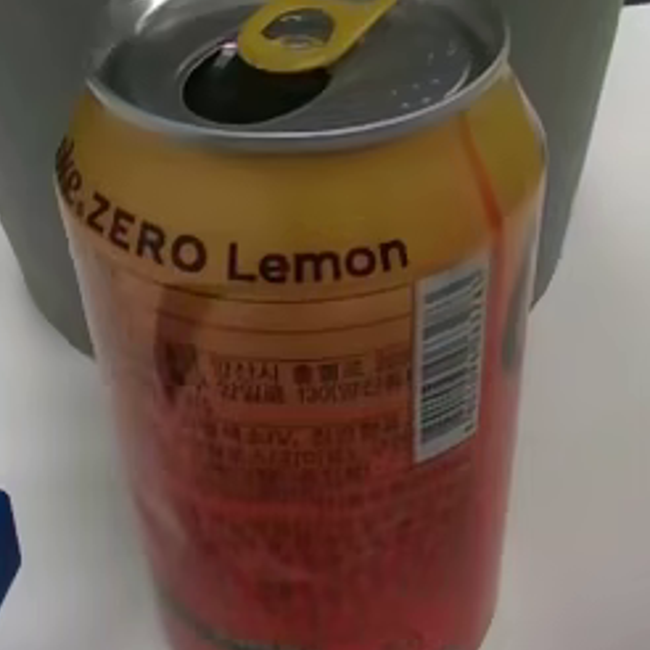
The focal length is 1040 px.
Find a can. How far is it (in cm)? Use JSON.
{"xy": [302, 254], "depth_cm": 11.7}
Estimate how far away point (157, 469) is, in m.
0.145
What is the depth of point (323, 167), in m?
0.115
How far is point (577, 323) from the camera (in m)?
0.271
